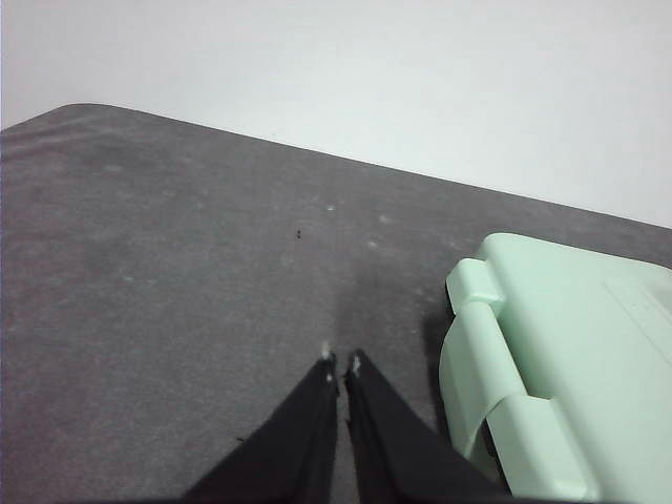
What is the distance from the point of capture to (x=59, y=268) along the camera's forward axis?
13.48 inches

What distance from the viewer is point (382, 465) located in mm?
73

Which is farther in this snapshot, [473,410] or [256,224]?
[256,224]

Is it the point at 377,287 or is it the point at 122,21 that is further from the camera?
the point at 122,21

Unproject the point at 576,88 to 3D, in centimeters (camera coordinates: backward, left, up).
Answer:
(-65.9, -32.0, 22.5)

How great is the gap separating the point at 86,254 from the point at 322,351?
19.5 centimetres

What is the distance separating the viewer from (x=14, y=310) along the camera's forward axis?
0.975 ft

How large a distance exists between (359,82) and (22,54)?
45.7cm

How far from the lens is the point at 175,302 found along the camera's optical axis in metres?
0.337

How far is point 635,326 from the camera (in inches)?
10.74

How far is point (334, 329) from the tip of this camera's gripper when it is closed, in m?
0.231

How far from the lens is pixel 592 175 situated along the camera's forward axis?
2.372 feet

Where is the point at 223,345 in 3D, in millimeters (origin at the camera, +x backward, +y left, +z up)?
(-311, 79, -61)

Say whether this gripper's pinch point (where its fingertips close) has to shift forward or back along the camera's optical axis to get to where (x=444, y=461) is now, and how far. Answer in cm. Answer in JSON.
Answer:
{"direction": "back", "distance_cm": 5.0}

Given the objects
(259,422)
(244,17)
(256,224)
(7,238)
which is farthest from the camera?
(244,17)

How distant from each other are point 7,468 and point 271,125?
55.5 cm

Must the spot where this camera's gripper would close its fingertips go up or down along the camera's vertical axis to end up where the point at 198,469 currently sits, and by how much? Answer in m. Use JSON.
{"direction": "down", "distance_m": 0.076}

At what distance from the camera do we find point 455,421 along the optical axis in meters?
0.267

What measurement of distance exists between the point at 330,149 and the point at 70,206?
37.8cm

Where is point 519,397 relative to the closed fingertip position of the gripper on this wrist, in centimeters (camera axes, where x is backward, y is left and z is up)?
(-9.0, -7.7, -3.5)

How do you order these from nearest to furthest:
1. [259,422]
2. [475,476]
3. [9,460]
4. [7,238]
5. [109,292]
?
[475,476] < [9,460] < [259,422] < [109,292] < [7,238]

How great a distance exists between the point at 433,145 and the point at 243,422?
539 mm

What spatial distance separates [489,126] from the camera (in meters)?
0.687

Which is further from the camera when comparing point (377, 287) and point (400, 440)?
point (377, 287)

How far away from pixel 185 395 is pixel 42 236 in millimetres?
197

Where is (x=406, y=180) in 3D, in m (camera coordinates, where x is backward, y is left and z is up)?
(-0.686, -0.090, 0.104)

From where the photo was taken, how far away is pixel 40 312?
0.301 metres
